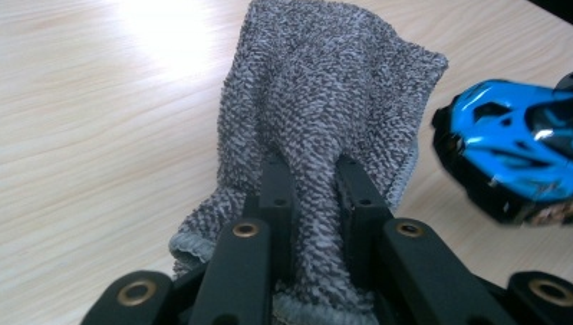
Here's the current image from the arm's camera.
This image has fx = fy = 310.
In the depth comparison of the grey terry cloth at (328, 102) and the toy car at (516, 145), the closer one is the grey terry cloth.
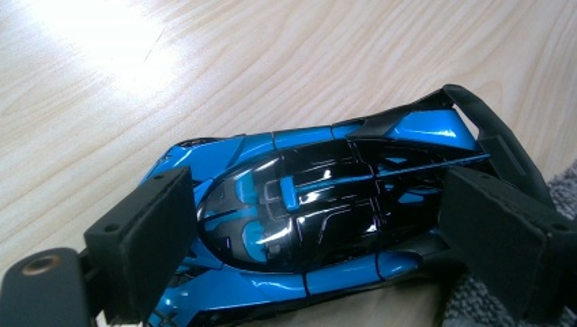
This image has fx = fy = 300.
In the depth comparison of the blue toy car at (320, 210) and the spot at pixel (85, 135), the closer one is the blue toy car at (320, 210).
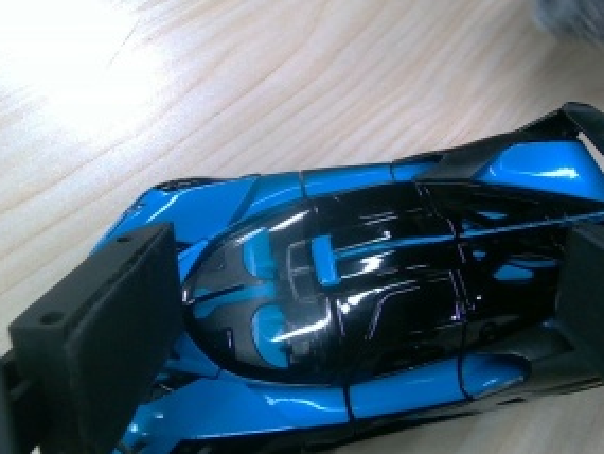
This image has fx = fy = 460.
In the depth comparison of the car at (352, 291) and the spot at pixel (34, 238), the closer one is the car at (352, 291).
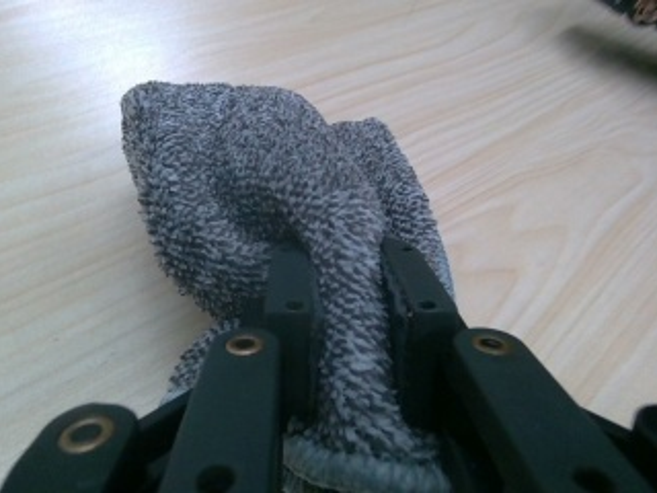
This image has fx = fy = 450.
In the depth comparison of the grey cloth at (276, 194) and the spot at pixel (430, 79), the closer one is the grey cloth at (276, 194).
